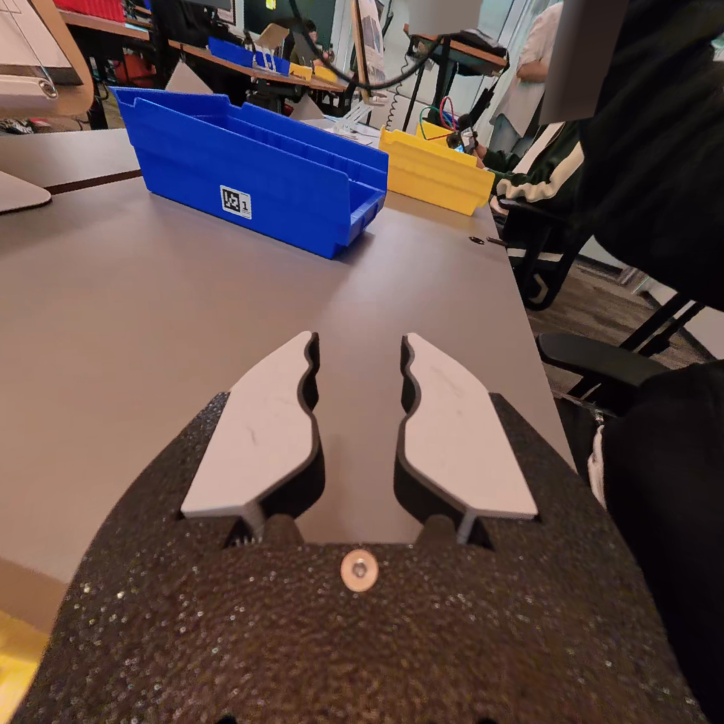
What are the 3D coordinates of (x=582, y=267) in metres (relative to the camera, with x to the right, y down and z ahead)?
(2.497, -1.074, 3.441)

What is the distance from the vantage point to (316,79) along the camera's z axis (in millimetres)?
3681

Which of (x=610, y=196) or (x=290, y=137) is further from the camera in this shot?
(x=290, y=137)

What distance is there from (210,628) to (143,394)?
0.643 ft

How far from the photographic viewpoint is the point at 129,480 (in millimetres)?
160

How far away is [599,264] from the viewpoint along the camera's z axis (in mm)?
3593

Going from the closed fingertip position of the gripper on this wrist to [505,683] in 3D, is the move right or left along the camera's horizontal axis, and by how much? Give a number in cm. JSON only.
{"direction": "right", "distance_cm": 1.9}

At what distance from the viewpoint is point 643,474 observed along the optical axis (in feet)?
0.90

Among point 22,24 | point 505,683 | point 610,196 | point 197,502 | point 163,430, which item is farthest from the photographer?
point 610,196

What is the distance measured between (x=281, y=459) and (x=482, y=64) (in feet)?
10.28

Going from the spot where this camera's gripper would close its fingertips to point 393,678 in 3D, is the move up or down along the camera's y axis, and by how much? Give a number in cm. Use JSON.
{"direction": "down", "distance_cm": 5.1}

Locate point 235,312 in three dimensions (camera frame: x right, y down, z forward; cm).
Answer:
(-11.5, -4.6, 27.7)

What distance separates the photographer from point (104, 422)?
0.583ft

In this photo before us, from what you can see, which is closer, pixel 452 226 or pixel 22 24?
pixel 22 24

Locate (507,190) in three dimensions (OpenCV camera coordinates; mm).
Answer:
(482, -570, 1008)

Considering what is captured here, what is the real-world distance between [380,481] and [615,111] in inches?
16.61

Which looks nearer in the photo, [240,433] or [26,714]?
[26,714]

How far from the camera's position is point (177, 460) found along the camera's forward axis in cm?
7.1

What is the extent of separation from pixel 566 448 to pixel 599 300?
325.7 cm

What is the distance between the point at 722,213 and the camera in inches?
10.82

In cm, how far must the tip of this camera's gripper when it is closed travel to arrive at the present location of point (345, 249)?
32.3

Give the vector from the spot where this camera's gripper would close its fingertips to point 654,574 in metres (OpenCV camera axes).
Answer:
(0.226, 0.174, 0.091)

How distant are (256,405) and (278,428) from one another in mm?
12

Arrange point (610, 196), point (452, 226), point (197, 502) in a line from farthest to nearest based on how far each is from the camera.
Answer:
point (452, 226) > point (610, 196) > point (197, 502)

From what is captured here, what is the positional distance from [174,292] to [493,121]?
3269 mm

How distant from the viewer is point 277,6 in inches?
184.90

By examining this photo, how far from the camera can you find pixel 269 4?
4.64 m
